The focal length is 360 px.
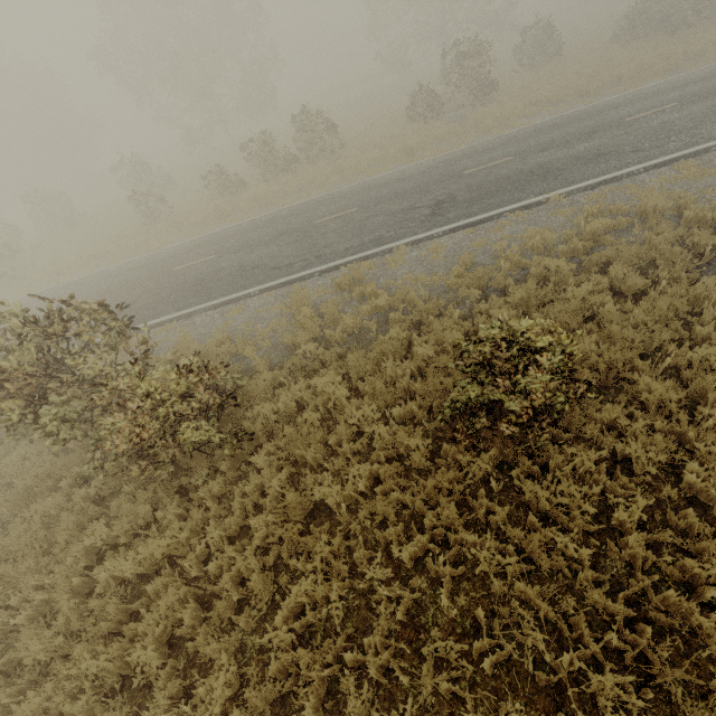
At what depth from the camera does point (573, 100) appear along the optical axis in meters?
17.2

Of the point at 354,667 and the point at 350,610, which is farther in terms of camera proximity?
the point at 350,610

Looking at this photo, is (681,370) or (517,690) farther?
(681,370)

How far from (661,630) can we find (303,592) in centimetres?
396

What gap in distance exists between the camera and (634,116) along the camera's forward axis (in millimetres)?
12664

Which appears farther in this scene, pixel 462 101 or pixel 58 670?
pixel 462 101

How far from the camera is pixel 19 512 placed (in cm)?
697

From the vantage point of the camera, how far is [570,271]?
296 inches

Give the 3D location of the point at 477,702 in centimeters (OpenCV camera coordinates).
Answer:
(121, 348, 362)

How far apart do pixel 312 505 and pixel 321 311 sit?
4936 mm

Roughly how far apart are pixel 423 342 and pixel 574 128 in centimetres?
1261

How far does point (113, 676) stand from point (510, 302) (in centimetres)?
880

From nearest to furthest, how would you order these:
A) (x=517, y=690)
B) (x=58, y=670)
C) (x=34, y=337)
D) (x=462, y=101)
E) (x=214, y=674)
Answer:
1. (x=517, y=690)
2. (x=214, y=674)
3. (x=58, y=670)
4. (x=34, y=337)
5. (x=462, y=101)

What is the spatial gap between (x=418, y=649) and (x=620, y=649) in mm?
2039

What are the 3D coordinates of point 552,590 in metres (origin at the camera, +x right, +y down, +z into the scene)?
(2.14, 2.56, 3.95)

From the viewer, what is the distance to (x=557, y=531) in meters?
4.16

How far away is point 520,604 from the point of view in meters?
4.09

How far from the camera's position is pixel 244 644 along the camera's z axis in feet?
14.9

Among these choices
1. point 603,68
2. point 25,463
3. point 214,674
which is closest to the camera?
point 214,674

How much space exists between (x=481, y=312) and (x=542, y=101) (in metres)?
17.1

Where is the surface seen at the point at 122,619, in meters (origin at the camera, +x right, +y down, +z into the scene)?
(-3.31, 3.68, 5.04)

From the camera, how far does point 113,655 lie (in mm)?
4516
